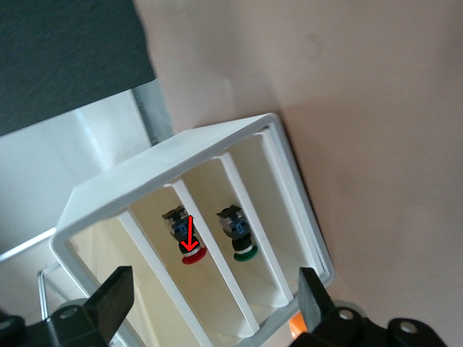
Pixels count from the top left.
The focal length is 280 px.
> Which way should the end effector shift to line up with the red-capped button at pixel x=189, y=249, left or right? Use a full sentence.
The lateral correction needed for the red-capped button at pixel x=189, y=249 is to the left.
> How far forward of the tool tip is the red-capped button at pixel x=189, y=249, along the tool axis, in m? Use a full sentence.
Projected onto the approach axis, the distance from the fingertips to the red-capped button at pixel x=189, y=249 comes to 0.225 m.
